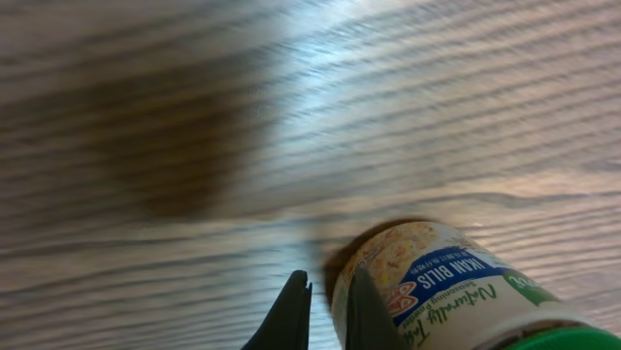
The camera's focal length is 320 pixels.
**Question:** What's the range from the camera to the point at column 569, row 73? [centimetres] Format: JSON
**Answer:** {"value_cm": 12}

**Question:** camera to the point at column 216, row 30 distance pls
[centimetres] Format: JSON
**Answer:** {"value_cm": 9}

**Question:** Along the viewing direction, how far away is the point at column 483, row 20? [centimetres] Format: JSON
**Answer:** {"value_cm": 11}

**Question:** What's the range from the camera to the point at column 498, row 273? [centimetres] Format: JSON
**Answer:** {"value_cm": 9}

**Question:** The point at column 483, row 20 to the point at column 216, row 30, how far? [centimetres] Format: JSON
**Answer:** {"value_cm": 9}

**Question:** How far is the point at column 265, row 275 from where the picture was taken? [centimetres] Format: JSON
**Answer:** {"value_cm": 12}

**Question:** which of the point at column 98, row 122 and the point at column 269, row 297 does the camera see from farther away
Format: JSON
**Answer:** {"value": "point at column 269, row 297"}

